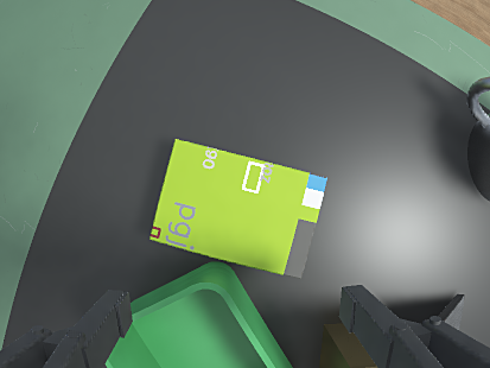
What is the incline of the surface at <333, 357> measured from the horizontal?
90°
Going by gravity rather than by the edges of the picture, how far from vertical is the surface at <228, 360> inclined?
90°
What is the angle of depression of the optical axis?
88°
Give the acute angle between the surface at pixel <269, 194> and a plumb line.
90°
